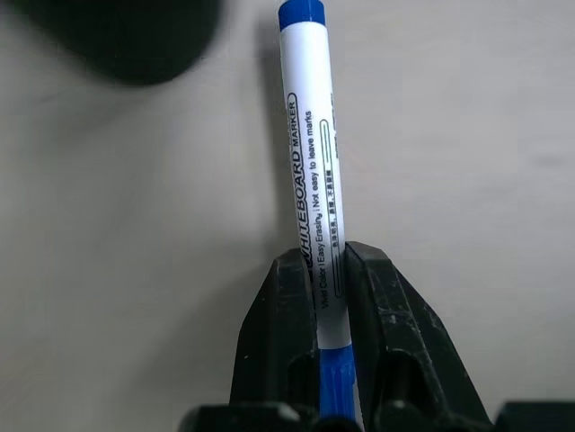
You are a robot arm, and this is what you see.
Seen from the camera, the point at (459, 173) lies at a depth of 11.3 centimetres.
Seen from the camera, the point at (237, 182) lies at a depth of 10.8 centimetres.
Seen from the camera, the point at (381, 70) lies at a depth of 11.1 centimetres.
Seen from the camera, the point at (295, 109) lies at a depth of 9.3 centimetres.
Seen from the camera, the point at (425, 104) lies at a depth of 11.2 centimetres.
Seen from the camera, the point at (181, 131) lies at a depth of 10.5 centimetres.
